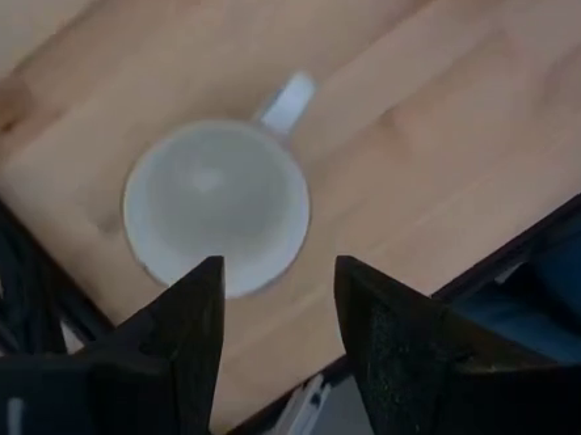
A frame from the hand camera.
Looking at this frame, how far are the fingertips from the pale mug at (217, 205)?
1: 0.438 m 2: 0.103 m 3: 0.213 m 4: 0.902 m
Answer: 2
